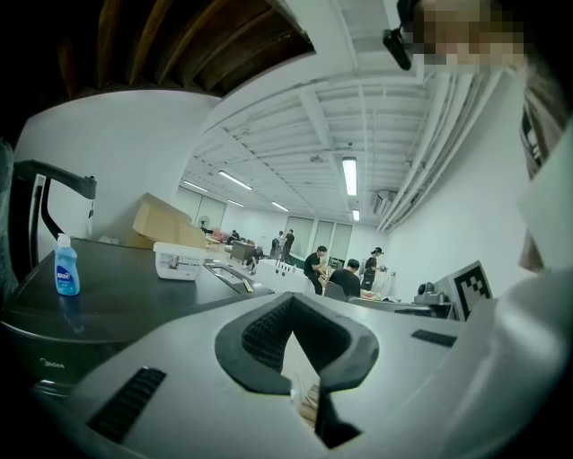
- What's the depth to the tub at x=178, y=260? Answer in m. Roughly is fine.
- That's 0.33m.
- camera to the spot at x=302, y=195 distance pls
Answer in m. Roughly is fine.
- Roughly 4.51m from the viewpoint.
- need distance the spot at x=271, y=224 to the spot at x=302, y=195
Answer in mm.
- It comes to 1590mm.
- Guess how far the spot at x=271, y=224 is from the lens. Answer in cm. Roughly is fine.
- It's about 514cm away.
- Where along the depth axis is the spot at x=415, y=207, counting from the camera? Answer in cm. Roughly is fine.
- It's 205cm away.
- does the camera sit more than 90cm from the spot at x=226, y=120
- yes
